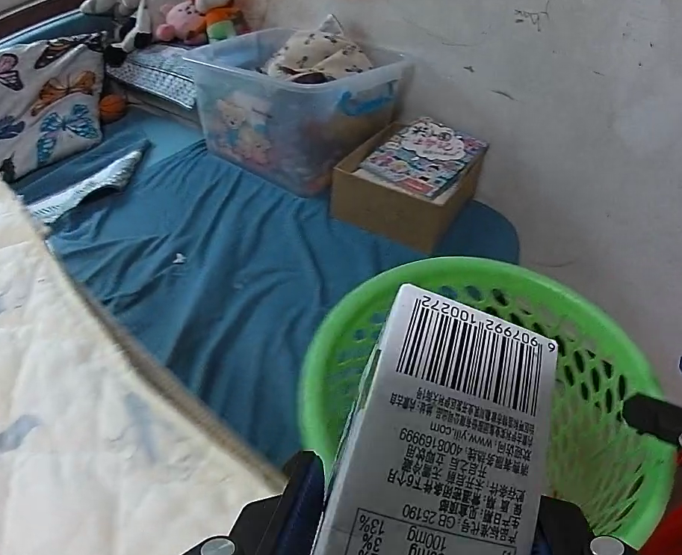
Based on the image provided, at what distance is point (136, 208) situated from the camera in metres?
0.884

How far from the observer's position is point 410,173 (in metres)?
0.850

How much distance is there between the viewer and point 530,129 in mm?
804

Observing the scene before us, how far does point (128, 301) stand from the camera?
70.7cm

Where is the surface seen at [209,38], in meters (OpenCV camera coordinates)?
(-0.386, -0.680, 1.141)

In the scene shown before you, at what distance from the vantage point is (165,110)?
1.218 metres

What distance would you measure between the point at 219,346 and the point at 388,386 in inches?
23.50

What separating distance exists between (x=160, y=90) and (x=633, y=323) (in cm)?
132.4

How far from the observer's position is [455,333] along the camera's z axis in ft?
0.325

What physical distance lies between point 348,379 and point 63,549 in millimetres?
233

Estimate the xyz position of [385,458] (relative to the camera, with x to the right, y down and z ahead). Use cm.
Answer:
(0.8, 3.4, 8.3)

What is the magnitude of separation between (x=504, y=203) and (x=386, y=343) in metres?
0.908

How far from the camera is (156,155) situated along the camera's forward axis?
105.8cm

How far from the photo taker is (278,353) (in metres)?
0.647

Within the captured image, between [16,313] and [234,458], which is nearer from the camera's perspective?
[234,458]

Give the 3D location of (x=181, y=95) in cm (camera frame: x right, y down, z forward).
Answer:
(-42.3, -48.2, 109.0)

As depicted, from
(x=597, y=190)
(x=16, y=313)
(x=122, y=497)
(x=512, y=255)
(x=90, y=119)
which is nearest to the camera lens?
(x=122, y=497)

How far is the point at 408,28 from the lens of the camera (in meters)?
0.868

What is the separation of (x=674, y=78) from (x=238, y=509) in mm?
831

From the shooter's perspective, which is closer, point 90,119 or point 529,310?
point 529,310

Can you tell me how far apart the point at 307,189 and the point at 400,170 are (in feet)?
0.610

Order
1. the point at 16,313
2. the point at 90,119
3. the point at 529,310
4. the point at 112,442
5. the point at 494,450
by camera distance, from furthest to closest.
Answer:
the point at 90,119 > the point at 529,310 > the point at 16,313 > the point at 112,442 > the point at 494,450

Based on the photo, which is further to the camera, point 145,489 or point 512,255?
point 512,255
